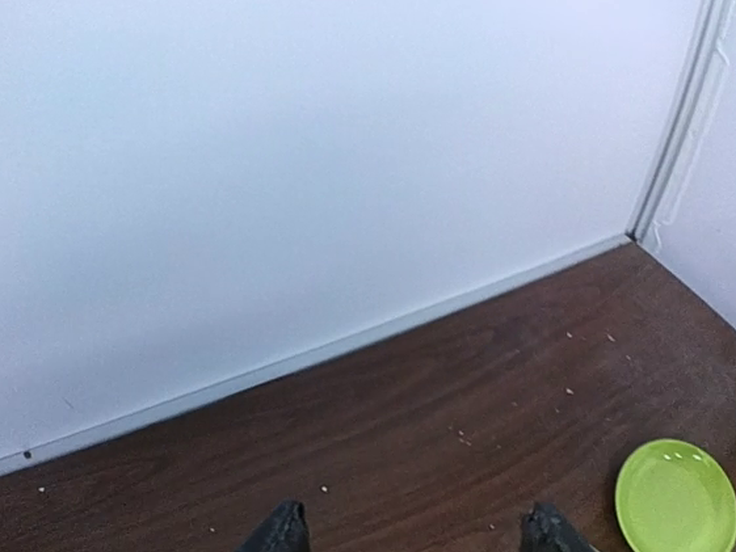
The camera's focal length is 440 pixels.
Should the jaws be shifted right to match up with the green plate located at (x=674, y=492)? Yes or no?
Yes.
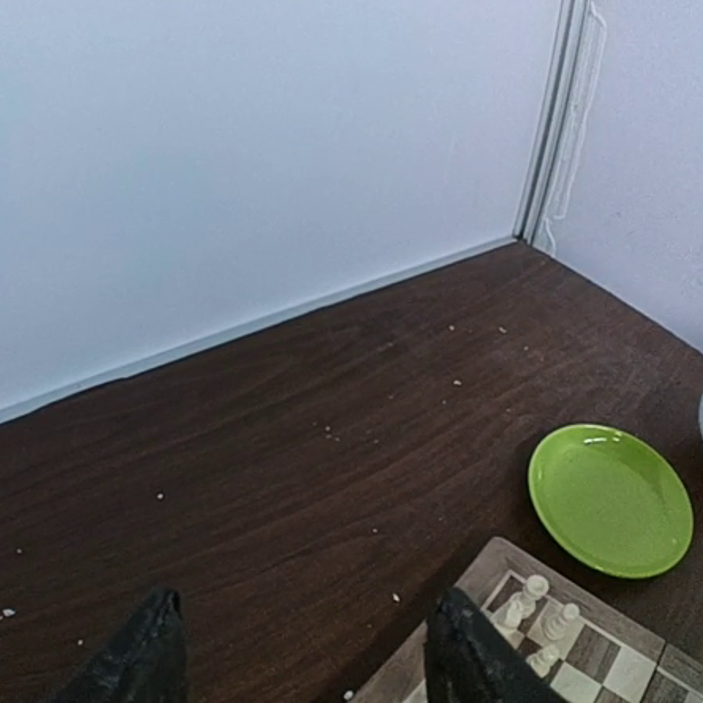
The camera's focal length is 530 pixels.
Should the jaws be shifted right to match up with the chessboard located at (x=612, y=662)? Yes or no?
Yes.
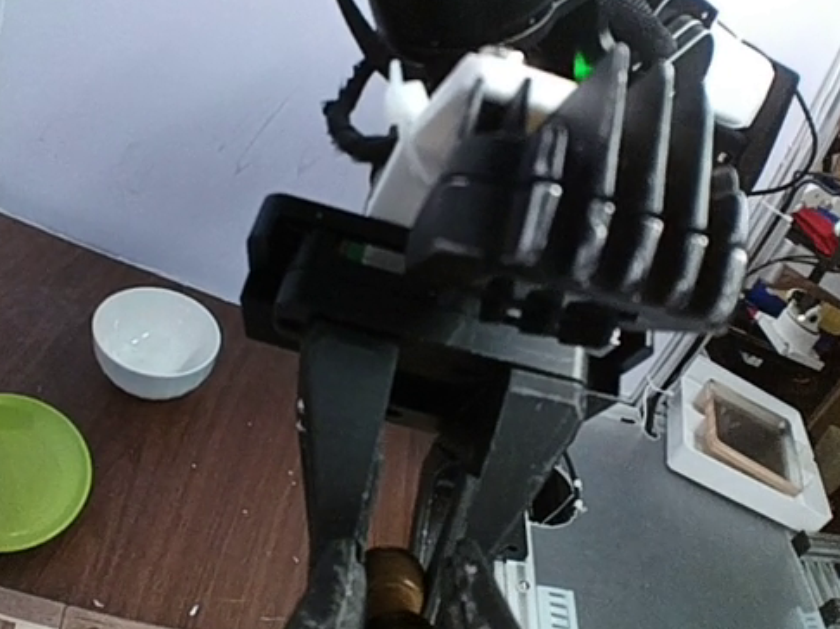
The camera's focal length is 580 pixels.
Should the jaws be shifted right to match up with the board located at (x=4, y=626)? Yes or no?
No.
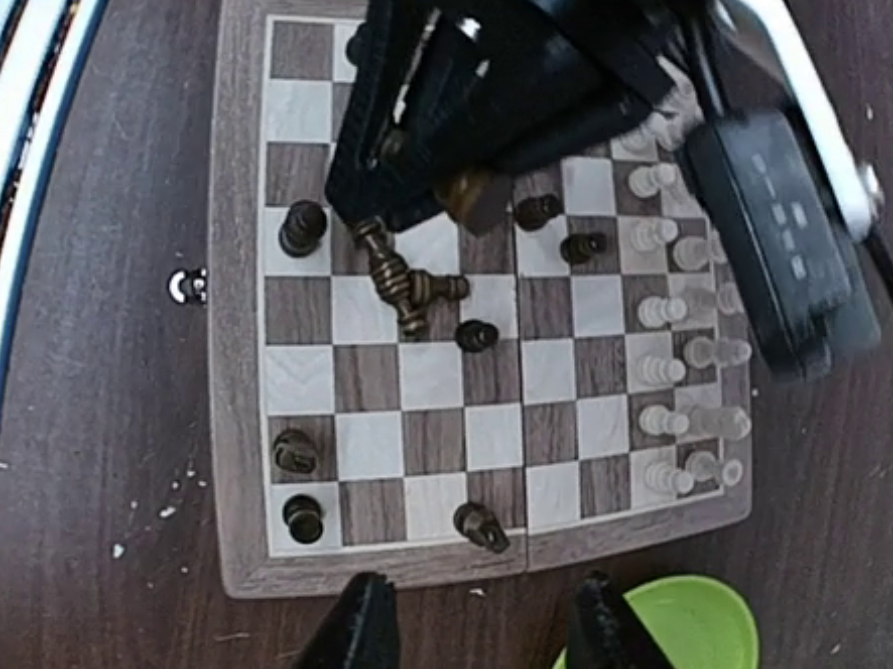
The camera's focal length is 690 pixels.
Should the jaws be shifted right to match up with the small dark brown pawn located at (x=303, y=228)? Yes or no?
No.
